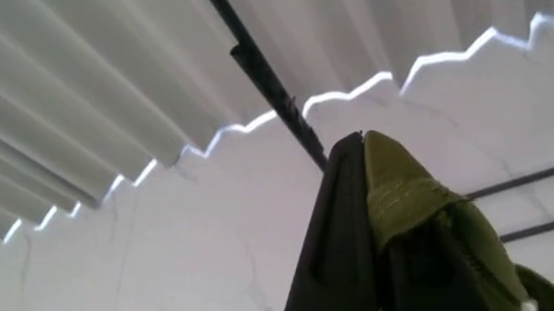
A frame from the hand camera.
[INFO] deeper of pixel (21, 182) and pixel (424, 6): Pixel (21, 182).
[INFO] viewer distance to pixel (241, 247): 1.41 metres.
[INFO] distance pixel (6, 74) to pixel (241, 247): 0.92 metres.
